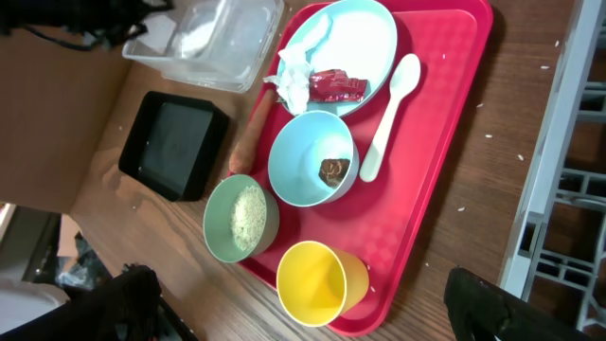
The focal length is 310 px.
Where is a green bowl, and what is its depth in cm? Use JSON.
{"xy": [222, 246], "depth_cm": 44.4}
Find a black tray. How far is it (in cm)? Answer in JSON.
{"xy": [180, 126], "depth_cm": 62.7}
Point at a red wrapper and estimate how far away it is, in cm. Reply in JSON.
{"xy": [333, 88], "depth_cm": 40.5}
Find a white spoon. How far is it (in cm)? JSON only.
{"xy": [407, 74], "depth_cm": 36.2}
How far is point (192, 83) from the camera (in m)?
0.638
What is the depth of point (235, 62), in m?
0.514
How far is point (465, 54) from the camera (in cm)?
34.0
